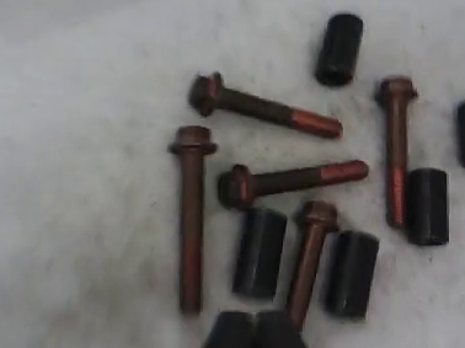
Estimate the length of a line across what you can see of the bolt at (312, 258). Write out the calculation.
True span: about 4.7 cm
Edge pixels: (305, 317), (320, 201)
Span in the image = sqrt((320 - 305)^2 + (317 - 201)^2) = 117 px
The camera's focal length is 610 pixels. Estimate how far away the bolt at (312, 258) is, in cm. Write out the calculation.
Distance from the camera = focal length * true span / span in the image = 610 * 4.7 / 117 = 24.5 cm
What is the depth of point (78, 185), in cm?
22.6
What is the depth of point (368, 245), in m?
0.250
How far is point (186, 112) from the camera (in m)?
0.250
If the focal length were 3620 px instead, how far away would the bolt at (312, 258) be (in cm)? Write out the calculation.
Distance from the camera = focal length * true span / span in the image = 3620 * 4.7 / 117 = 145.4 cm
